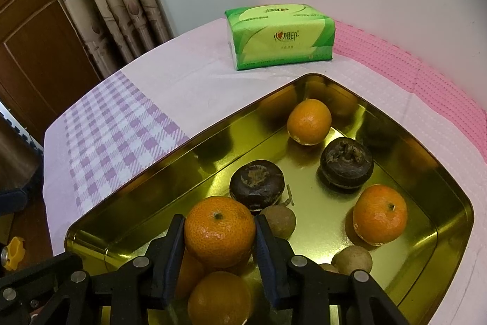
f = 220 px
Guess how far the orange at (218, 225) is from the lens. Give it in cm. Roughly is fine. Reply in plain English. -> Seen from the camera, the orange at (218, 225) lies at a depth of 10 cm.
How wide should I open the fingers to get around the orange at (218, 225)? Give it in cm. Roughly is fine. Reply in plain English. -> The real-world width of the orange at (218, 225) is close to 4 cm.
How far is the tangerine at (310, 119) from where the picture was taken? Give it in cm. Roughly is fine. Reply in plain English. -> The estimated depth of the tangerine at (310, 119) from the camera is 15 cm.
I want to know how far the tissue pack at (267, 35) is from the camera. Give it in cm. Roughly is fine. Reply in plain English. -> From where the picture was taken, the tissue pack at (267, 35) is about 22 cm away.
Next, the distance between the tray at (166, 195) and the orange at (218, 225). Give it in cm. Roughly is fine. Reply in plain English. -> The distance separating the tray at (166, 195) and the orange at (218, 225) is roughly 7 cm.
